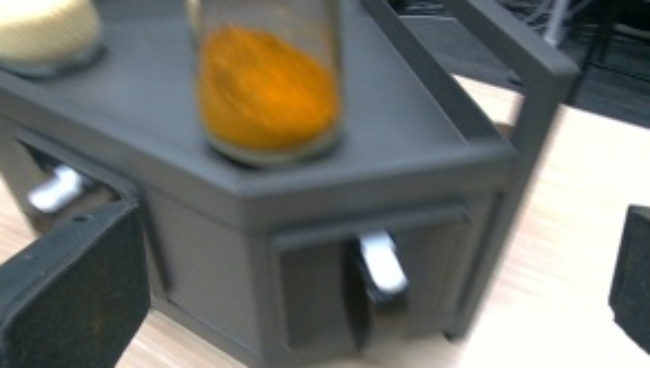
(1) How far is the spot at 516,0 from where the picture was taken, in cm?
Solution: 250.7 centimeters.
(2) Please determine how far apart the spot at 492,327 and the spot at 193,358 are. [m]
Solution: 0.166 meters.
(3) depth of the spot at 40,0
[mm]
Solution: 240 millimeters.
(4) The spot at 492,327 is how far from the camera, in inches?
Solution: 10.7 inches.
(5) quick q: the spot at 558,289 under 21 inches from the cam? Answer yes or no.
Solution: Yes.
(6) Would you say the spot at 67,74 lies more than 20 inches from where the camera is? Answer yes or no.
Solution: No.
